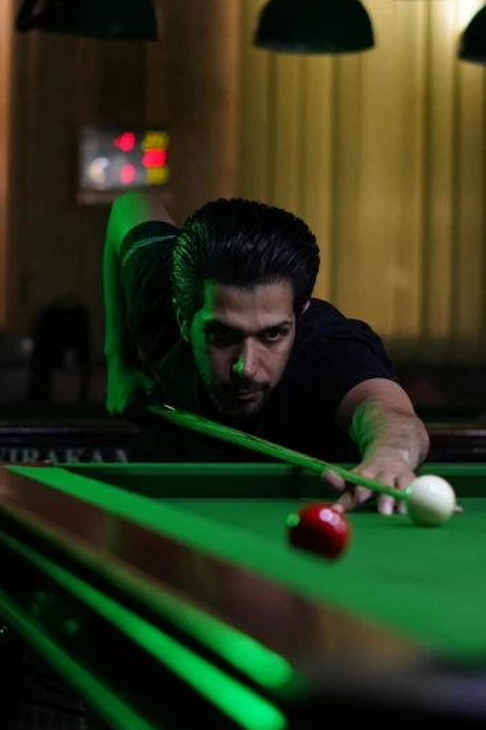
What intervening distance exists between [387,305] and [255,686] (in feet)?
17.8

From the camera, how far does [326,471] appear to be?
1.92 metres

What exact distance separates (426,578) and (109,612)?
0.91 ft

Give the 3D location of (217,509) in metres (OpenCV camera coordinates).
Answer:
(-0.03, 0.18, 1.92)

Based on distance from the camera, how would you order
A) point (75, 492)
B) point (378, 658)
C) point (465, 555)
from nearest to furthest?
point (378, 658) < point (465, 555) < point (75, 492)

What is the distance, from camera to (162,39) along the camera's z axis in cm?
610

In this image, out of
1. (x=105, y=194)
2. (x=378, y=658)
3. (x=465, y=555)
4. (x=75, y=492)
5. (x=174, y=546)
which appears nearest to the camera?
(x=378, y=658)

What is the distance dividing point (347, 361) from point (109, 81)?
3810 mm

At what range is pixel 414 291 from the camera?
6.23 m

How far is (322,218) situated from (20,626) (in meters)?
4.68

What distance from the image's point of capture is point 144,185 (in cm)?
608

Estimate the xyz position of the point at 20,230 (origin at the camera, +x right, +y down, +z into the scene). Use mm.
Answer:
(-881, -532, 6054)

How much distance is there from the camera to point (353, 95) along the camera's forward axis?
242 inches

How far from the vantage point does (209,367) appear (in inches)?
96.9

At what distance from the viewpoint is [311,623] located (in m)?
0.88

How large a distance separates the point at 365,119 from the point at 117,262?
3241mm

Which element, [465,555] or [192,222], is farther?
[192,222]

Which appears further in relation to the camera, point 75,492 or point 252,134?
point 252,134

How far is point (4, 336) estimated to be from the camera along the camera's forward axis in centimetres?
603

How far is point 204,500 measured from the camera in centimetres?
202

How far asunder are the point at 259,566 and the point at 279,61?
5196 mm

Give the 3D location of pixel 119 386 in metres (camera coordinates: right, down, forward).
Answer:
(-0.24, 0.04, 2.93)
